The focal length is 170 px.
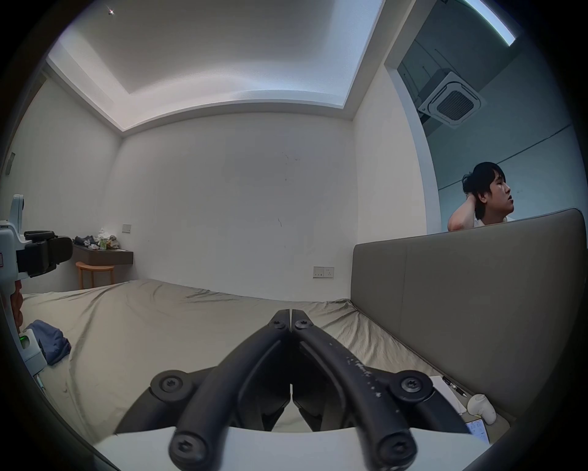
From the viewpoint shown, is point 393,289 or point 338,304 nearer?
point 393,289

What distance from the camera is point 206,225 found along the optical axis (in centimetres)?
142.9

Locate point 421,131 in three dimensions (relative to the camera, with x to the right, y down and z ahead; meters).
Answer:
(0.721, -0.592, 0.695)

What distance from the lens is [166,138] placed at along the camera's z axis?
1.501m

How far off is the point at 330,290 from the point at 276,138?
1.507 m

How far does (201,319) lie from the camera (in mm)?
789

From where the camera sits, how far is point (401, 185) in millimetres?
835

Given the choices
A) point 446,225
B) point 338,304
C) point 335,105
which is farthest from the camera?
point 446,225

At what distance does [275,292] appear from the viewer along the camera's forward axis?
1.400 m

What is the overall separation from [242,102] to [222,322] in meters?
1.953

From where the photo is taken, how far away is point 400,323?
0.640 metres

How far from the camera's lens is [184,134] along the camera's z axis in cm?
151.1

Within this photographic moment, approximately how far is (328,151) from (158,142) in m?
2.030

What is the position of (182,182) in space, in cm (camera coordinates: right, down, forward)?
(-111.1, -53.6, 145.7)

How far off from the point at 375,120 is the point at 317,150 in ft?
2.061

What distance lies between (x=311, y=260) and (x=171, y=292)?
1198 mm

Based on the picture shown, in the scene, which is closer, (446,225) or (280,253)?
(280,253)

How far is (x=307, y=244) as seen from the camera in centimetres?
144.7

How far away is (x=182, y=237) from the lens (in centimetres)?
140.9

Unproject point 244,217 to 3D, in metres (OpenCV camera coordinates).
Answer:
(-0.429, -0.159, 1.449)

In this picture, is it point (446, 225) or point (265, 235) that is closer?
point (265, 235)

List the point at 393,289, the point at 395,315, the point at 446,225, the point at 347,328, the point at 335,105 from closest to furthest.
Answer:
the point at 395,315 < the point at 393,289 < the point at 347,328 < the point at 335,105 < the point at 446,225

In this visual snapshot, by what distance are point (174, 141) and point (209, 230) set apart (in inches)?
47.66
